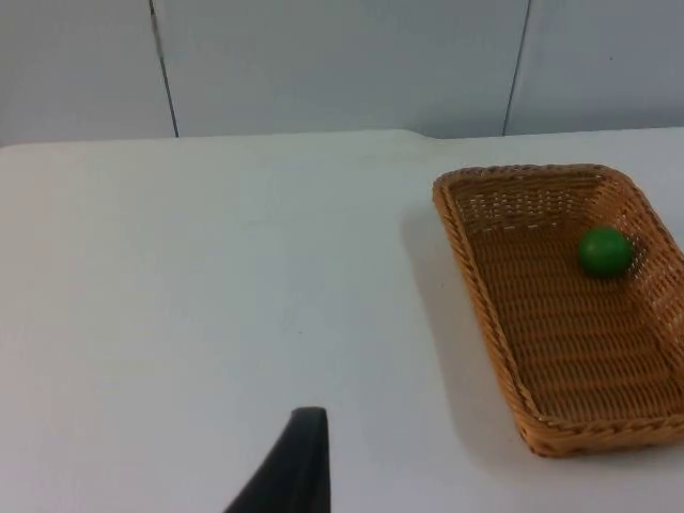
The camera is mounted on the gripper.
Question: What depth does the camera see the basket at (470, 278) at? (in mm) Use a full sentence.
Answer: The z-distance from the camera to the basket at (470, 278) is 530 millimetres.

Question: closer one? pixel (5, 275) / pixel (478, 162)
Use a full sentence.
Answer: Out of pixel (5, 275) and pixel (478, 162), closest to the camera is pixel (5, 275).

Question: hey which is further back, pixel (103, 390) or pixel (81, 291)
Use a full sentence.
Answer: As for pixel (103, 390) and pixel (81, 291), the farther away is pixel (81, 291).

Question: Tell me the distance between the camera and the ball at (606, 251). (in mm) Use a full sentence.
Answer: The ball at (606, 251) sits 580 millimetres from the camera.

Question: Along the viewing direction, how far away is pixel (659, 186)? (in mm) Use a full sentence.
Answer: The distance between the lens and pixel (659, 186) is 736 millimetres.

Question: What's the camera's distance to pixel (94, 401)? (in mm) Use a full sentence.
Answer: The picture puts pixel (94, 401) at a depth of 507 millimetres.

